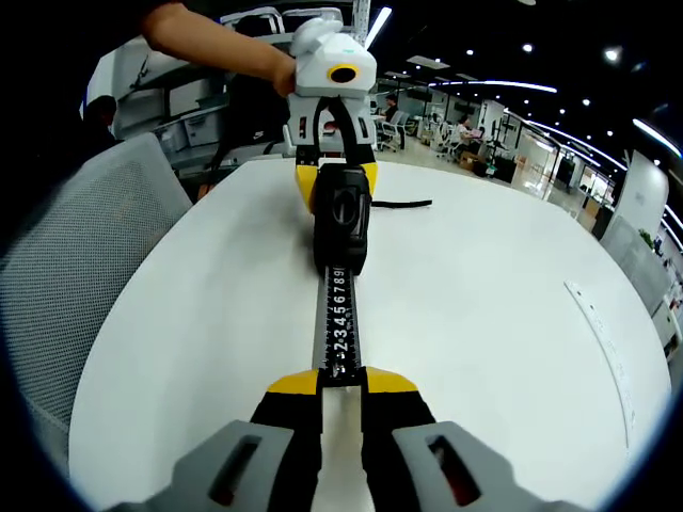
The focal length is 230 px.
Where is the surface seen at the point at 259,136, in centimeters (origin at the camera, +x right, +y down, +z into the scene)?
(-41.9, -61.8, 91.4)

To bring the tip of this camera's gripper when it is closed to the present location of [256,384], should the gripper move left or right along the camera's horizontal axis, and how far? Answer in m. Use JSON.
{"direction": "left", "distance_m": 0.060}

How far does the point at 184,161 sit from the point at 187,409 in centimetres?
127.2

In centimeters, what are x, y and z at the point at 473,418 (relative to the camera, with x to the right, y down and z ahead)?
(8.4, 10.2, 10.4)

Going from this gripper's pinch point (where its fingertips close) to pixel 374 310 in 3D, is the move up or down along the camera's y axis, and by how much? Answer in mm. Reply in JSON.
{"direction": "up", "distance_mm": 24}

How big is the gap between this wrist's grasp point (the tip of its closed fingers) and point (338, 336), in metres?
0.02

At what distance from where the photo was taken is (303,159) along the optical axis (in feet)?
0.65

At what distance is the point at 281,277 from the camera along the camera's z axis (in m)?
0.19

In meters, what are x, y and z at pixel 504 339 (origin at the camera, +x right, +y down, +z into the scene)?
(0.137, 0.067, 0.153)

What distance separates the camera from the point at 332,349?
0.429 feet

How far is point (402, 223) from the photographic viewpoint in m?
0.28

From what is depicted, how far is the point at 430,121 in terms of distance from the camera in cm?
462.3

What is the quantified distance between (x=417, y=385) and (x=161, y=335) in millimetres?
196

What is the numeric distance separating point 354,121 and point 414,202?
16.2 centimetres

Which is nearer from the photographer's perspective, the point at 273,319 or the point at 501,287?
the point at 273,319

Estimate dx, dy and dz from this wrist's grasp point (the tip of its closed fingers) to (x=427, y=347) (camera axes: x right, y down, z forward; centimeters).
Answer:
(5.5, 0.0, 2.4)

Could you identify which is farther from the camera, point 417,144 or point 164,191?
point 417,144

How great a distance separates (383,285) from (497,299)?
0.12 metres

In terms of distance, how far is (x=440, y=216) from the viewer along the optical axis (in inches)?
12.50

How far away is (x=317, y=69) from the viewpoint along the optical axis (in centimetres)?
15.3

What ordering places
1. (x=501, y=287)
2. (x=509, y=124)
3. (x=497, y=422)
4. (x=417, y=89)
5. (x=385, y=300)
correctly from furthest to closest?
(x=417, y=89) → (x=509, y=124) → (x=501, y=287) → (x=385, y=300) → (x=497, y=422)

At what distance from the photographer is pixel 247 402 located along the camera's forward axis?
0.11m

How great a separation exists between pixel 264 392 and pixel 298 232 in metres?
0.18

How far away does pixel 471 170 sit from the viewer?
371.9 centimetres

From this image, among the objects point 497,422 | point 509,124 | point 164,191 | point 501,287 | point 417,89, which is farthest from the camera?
point 417,89

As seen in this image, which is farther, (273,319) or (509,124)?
(509,124)

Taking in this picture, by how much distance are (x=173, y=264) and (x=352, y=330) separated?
0.20 metres
